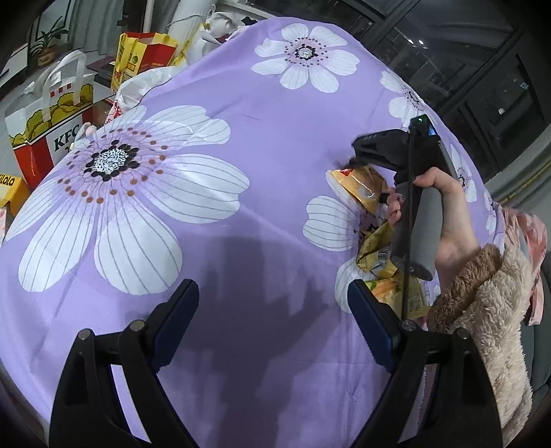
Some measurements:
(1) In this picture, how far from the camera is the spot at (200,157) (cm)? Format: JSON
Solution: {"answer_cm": 18.3}
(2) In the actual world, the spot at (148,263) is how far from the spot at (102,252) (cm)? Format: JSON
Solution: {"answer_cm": 3.6}
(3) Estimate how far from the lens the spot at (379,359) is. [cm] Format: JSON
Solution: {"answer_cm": 6.8}
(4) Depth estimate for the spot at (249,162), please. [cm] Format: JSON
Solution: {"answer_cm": 21.6}
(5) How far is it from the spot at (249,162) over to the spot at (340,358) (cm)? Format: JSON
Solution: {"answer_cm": 21.5}
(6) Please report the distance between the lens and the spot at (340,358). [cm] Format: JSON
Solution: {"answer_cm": 15.9}
